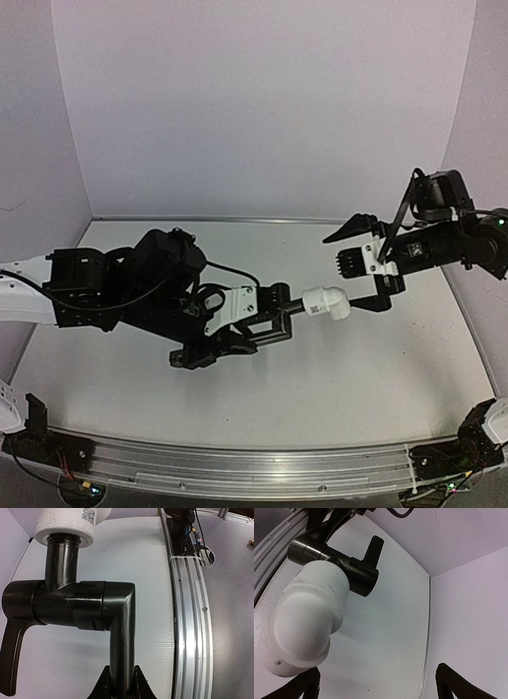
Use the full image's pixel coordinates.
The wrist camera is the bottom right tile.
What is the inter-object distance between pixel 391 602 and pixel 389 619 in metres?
0.074

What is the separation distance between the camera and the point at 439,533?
0.625 meters

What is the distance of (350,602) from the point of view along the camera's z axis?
430 millimetres

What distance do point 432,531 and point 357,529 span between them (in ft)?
1.310

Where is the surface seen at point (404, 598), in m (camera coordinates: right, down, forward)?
(0.120, -0.023, 0.621)

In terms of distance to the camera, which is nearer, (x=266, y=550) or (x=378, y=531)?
(x=266, y=550)

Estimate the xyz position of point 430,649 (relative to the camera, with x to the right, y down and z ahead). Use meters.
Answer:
(0.281, 0.245, 0.673)

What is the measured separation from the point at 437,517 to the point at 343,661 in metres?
0.743

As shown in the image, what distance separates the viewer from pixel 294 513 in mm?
347

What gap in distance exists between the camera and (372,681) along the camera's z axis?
40.1 cm

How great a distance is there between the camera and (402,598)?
0.610m

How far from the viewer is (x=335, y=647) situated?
1.176ft

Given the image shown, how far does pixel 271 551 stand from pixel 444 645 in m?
0.806

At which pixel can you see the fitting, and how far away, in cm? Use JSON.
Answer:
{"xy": [305, 627], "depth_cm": 4.7}

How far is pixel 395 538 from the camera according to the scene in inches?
28.49

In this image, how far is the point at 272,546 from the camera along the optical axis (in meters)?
0.289

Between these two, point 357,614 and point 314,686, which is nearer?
point 314,686

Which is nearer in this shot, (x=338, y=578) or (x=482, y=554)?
(x=338, y=578)
